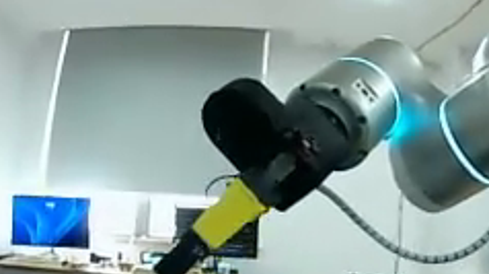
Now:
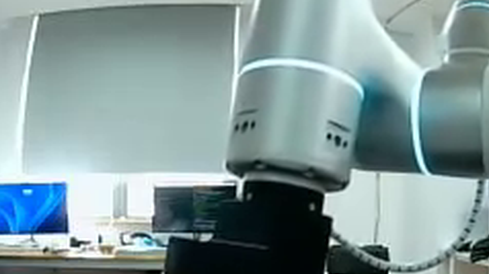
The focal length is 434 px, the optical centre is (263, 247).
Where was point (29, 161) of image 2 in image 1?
[54, 176]
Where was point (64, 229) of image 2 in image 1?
[85, 244]
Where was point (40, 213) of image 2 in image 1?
[61, 226]
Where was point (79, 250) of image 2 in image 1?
[98, 265]
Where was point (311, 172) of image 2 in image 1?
moved
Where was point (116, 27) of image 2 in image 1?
[145, 47]
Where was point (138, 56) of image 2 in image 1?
[166, 77]
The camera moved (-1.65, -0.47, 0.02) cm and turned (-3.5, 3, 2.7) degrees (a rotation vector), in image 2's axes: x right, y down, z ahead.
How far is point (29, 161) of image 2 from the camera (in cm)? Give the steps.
Match in image 1: (54, 176)
Lens distortion: too large to triangulate
Depth ~ 283.6 cm
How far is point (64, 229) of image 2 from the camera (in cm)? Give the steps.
Match in image 1: (85, 244)
Lens distortion: too large to triangulate
Depth ~ 265.9 cm
